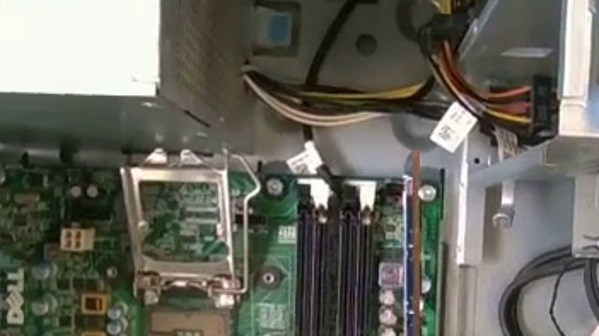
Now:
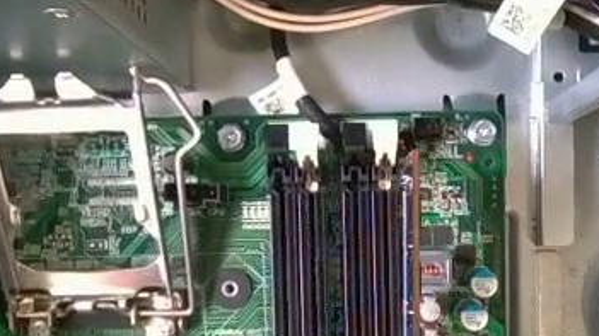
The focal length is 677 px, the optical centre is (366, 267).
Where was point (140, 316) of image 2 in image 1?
[214, 292]
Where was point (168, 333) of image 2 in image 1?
[229, 303]
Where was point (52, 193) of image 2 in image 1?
[163, 213]
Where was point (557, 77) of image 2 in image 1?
[476, 161]
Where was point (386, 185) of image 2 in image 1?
[367, 221]
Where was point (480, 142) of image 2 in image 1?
[425, 198]
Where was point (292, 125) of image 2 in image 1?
[313, 183]
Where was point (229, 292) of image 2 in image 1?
[268, 280]
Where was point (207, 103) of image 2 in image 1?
[260, 162]
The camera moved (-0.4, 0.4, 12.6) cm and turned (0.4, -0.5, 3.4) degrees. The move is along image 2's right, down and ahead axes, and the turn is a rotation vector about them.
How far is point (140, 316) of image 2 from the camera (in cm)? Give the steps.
In image 1: (214, 292)
Lens distortion: small
Without the rotation = (214, 292) rotated by (-0.4, 0.5, -3.4) degrees = (222, 305)
Shift in x = 222 − 140 = 82 px
Pixels from centre = 222 − 366 = -144 px
Depth = (focal length × move right − pixels from centre × move ahead) / shift = (677 × (-0.4) − (-144) × 12.6) / 82 = (-270.8 − (-1814.4)) / 82 = 1543.6 / 82 = 18.8 cm
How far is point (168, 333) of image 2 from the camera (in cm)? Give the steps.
In image 1: (229, 303)
Lens distortion: small
Without the rotation = (229, 303) rotated by (-0.4, 0.5, -3.4) degrees = (238, 316)
Shift in x = 238 − 168 = 70 px
Pixels from centre = 238 − 366 = -128 px
Depth = (focal length × move right − pixels from centre × move ahead) / shift = (677 × (-0.4) − (-128) × 12.6) / 70 = (-270.8 − (-1612.8)) / 70 = 1342 / 70 = 19.2 cm
